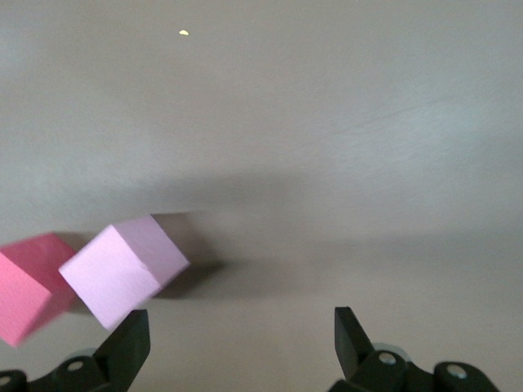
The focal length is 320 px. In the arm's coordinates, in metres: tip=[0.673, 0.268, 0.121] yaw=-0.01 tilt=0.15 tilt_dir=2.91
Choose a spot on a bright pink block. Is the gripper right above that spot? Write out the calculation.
Bright pink block: pixel (35, 293)
Spot straight below the gripper: (269, 251)
Error right in the picture: about -0.185 m
Error up in the picture: about -0.024 m
Picture right, in the arm's axes = (cos(yaw), sin(yaw)) = (cos(-0.01), sin(-0.01)) = (1.000, -0.010)
Picture up, in the arm's axes = (-sin(yaw), cos(yaw)) = (0.010, 1.000)
Move = error right * picture right + error up * picture up = -0.185 * (1.000, -0.010) + (-0.024) * (0.010, 1.000) = (-0.185, -0.022) m
Goal = tip + move = (0.673, 0.268) + (-0.185, -0.022) = (0.488, 0.246) m
Length of the move = sqrt((-0.185)^2 + (-0.022)^2) = 0.186 m
Lined up (within 0.02 m)? 0.186 >= 0.02, so no
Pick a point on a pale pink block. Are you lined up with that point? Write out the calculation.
Pale pink block: pixel (129, 261)
Spot straight below the gripper: (269, 251)
Error right in the picture: about -0.100 m
Error up in the picture: about 0.006 m (as if seen from straight overhead; perspective puts the point's pixel below the landing spot)
Picture right, in the arm's axes = (cos(yaw), sin(yaw)) = (cos(-0.01), sin(-0.01)) = (1.000, -0.010)
Picture up, in the arm's axes = (-sin(yaw), cos(yaw)) = (0.010, 1.000)
Move = error right * picture right + error up * picture up = -0.100 * (1.000, -0.010) + 0.006 * (0.010, 1.000) = (-0.100, 0.007) m
Goal = tip + move = (0.673, 0.268) + (-0.100, 0.007) = (0.573, 0.275) m
Length of the move = sqrt((-0.100)^2 + 0.007^2) = 0.100 m
Lined up (within 0.02 m)? 0.100 >= 0.02, so no
